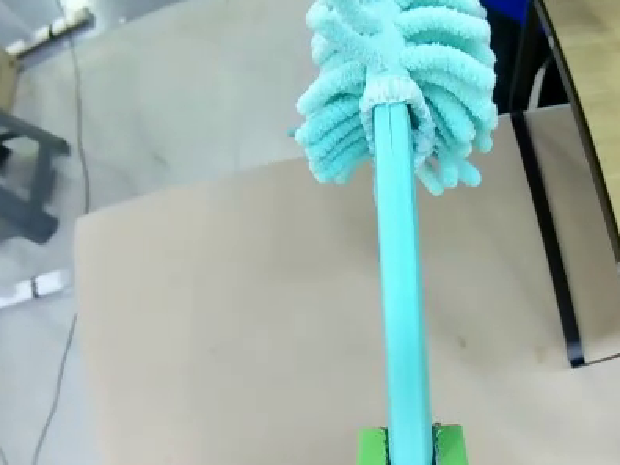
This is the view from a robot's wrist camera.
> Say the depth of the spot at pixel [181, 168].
159.5 centimetres
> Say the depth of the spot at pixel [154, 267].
47.1 centimetres
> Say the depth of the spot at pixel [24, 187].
165.9 centimetres
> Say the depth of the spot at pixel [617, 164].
24.3 centimetres
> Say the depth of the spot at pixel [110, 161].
167.0 centimetres
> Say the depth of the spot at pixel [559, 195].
40.4 centimetres
